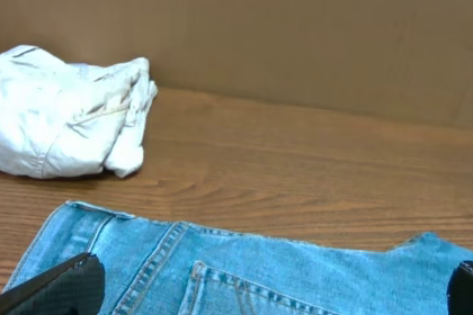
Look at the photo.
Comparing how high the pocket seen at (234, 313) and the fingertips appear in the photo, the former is lower.
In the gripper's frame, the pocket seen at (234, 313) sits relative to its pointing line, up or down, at 145 mm down.
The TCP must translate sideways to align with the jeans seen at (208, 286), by 53 mm left.
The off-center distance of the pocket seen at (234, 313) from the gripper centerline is 32 mm left.
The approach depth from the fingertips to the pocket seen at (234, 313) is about 106 mm.
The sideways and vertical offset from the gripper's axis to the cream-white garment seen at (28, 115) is 251 mm left and 60 mm down.
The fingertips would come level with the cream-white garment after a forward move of 265 mm.
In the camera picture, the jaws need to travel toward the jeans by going down.
